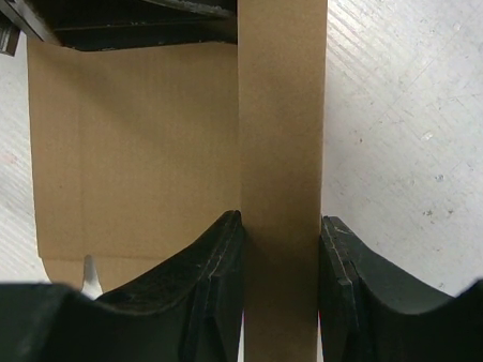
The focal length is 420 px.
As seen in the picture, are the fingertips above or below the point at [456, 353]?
above
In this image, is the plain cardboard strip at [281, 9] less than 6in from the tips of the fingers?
yes
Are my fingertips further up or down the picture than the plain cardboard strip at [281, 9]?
down
